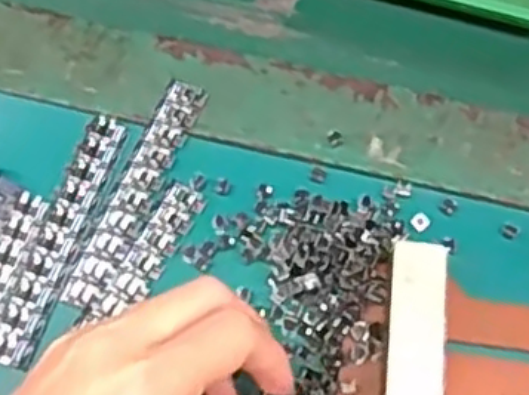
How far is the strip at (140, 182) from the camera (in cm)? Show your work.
Endpoints: (190, 86), (76, 306)
Actual size ~ 10.8 cm
Apparent size = sqrt((190 - 76)**2 + (306 - 86)**2) = 248 px
Focal length ~ 840 px
Distance from the camera = focal length * actual size / apparent size = 840 * 10.8 / 248 = 36.6 cm
